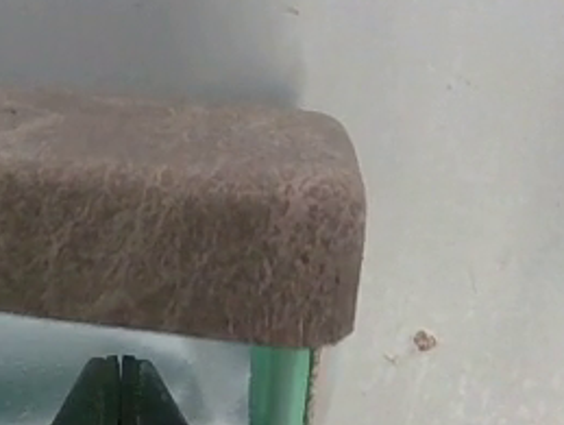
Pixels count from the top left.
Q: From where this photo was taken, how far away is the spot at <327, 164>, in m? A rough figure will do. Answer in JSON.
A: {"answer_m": 0.10}
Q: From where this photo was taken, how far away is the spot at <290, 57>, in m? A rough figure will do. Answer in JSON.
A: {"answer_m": 0.17}
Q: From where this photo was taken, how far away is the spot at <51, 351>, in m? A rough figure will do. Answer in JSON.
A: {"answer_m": 0.17}
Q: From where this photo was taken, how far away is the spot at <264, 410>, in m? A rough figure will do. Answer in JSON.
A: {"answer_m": 0.16}
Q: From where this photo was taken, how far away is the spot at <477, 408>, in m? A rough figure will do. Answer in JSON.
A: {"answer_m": 0.17}
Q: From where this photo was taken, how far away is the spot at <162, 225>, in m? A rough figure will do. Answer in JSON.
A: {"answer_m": 0.08}
